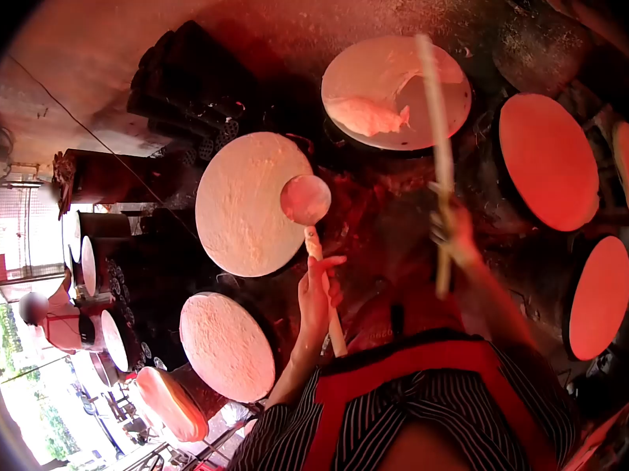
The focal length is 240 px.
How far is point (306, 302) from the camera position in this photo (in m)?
0.353

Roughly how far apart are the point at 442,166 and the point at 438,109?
11.7 cm

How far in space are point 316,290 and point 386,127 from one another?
0.381m

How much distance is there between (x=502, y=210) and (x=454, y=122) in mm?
308

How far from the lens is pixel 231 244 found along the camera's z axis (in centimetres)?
61.1

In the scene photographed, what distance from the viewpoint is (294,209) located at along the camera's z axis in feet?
1.538

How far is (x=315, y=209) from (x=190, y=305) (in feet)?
1.752

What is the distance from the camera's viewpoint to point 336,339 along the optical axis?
34.8 cm

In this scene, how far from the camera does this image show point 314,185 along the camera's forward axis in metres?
0.452

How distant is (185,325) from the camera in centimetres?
70.3

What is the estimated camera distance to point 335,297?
384mm

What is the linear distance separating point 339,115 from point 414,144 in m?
0.189

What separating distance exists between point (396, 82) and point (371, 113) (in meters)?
0.125

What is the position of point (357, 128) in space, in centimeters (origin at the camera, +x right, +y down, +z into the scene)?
(9.7, -24.6, 50.8)

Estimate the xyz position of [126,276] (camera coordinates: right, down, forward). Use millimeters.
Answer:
(-1154, 240, 1131)

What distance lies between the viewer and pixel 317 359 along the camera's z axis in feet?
1.184

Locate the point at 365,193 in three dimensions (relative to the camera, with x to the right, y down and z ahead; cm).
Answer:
(22.7, -18.9, 105.1)

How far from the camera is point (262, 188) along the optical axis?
0.580 m
